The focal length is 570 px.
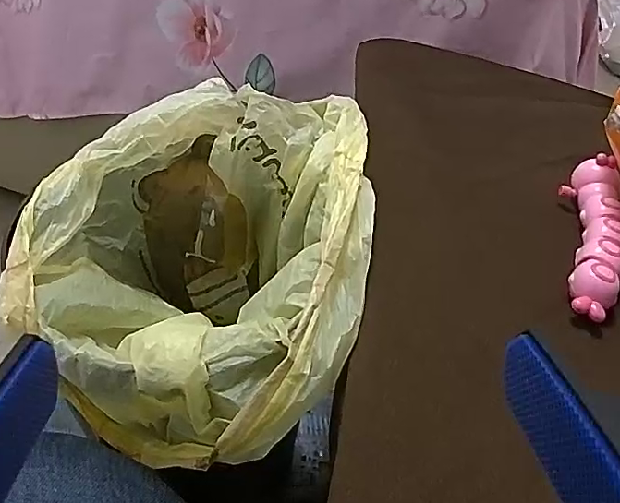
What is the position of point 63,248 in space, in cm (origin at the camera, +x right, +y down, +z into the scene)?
(-14.7, 0.1, 31.9)

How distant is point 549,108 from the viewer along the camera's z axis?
47.8 cm

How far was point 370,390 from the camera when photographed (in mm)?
250

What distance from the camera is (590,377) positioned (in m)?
0.27

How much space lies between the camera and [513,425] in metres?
0.24

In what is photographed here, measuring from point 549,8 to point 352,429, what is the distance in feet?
1.74

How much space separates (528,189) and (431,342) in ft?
0.54

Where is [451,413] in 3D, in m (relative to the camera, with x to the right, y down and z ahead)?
(0.064, 0.074, 0.245)

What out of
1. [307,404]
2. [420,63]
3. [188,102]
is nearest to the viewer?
[307,404]

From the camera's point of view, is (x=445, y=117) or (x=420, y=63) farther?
(x=420, y=63)

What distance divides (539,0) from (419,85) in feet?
0.75

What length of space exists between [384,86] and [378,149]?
0.10 m

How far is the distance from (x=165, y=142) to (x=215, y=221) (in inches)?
2.57

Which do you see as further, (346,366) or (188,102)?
(188,102)

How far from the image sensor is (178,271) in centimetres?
42.9

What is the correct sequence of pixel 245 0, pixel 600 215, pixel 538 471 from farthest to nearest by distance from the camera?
pixel 245 0 > pixel 600 215 > pixel 538 471

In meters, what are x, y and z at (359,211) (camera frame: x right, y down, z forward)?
(0.028, -0.022, 0.318)

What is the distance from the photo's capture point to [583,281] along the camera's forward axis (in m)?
0.29

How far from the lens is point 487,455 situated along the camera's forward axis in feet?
0.76

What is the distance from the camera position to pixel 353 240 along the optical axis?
1.001ft

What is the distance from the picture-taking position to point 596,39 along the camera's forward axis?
2.001 ft

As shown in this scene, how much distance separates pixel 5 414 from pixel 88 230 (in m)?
0.30

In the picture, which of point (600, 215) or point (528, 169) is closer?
point (600, 215)
